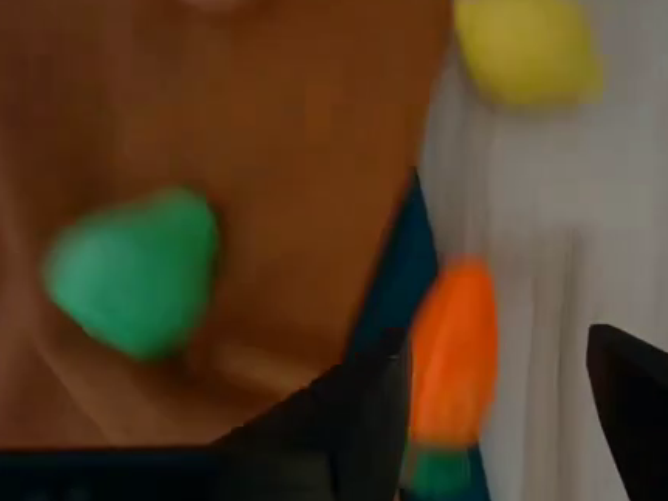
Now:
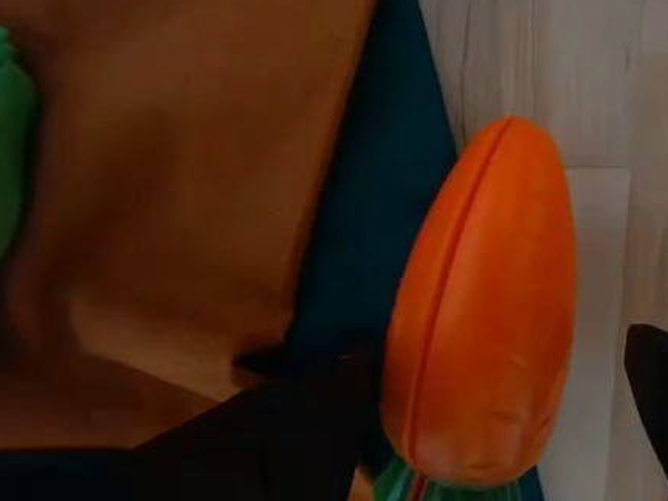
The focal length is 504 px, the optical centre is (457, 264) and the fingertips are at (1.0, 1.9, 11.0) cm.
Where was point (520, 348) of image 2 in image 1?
[469, 377]
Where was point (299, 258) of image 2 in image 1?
[356, 326]
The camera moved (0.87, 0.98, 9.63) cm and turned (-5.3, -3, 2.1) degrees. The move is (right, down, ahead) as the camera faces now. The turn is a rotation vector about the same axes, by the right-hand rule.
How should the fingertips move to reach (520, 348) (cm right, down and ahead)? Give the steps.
Same point in image 1: (469, 377)
Lens distortion: small, but the parallax is too slight for a reliable depth
Depth by eye ≈ 9.2 cm
Right of the camera = (x − centre x) × depth ÷ focal length = (520 − 457) × 9.2 ÷ 504 = 1.1 cm
Down from the camera = (y − centre y) × depth ÷ focal length = (348 − 264) × 9.2 ÷ 504 = 1.5 cm
Offset = (right, down, depth) − fingertips = (1.1, 1.5, 9.2) − (1.0, 1.9, 11.0) = (0.1, -0.4, -1.8) cm
Between the fingers? yes
